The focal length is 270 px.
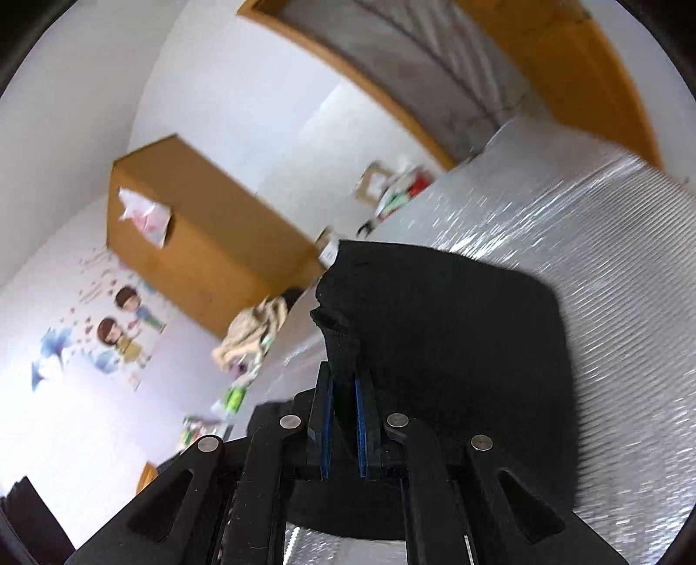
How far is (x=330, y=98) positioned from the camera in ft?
3.689

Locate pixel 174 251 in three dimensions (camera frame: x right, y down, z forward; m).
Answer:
(-1.008, -0.282, 1.320)

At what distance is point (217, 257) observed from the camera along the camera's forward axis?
4.248 feet

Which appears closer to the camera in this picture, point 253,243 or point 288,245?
point 253,243

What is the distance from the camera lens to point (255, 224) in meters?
1.508

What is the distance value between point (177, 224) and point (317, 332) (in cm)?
114.6

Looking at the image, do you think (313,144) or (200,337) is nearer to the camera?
(313,144)

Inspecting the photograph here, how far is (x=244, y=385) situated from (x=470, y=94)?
2040mm

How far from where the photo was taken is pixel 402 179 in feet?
3.857

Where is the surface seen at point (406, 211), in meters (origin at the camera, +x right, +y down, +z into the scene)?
(0.134, -0.202, 0.580)

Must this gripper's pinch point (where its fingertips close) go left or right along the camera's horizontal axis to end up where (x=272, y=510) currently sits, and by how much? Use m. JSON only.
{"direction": "left", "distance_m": 0.017}

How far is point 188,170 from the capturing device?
1311 mm

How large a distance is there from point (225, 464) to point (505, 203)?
38.0 cm

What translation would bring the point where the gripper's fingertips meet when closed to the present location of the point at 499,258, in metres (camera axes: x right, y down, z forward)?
(0.161, -0.081, 0.125)

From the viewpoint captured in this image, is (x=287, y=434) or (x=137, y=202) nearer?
(x=287, y=434)

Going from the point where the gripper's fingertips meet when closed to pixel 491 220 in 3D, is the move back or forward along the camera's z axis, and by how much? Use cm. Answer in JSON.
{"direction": "forward", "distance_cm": 17.4}

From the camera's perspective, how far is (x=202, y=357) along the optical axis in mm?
1707

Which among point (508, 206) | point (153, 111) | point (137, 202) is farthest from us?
point (153, 111)

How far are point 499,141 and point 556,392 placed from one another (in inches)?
19.91

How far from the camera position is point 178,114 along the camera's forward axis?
1248mm

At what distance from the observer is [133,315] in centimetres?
146.2

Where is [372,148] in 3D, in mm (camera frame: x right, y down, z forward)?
(134, -819, 1291)

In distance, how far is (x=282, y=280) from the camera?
4.797 feet

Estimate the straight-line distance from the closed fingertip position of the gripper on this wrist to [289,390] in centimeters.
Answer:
38.6

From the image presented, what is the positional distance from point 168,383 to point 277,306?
3.507 feet

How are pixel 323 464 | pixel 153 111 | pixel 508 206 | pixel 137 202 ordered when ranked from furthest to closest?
1. pixel 153 111
2. pixel 137 202
3. pixel 508 206
4. pixel 323 464

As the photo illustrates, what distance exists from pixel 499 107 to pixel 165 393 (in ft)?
9.055
